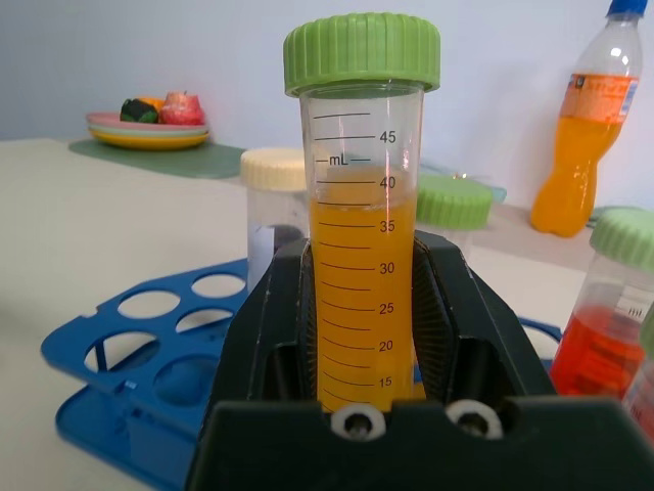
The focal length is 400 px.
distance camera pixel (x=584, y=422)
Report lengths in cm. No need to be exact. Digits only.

5

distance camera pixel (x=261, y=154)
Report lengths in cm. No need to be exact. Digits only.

19

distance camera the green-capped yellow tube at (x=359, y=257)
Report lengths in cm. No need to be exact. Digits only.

9

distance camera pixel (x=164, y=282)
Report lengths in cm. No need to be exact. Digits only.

22

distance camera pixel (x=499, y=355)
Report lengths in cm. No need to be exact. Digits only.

6

